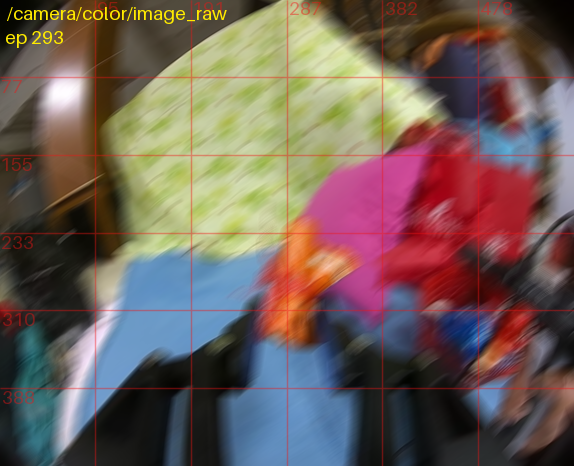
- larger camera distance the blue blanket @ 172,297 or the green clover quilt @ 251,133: green clover quilt
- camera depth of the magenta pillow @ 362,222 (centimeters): 43.3
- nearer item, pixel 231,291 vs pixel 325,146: pixel 231,291
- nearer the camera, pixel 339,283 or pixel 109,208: pixel 339,283
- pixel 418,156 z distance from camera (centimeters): 38.3
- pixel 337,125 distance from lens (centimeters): 68.5
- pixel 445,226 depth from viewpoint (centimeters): 37.0
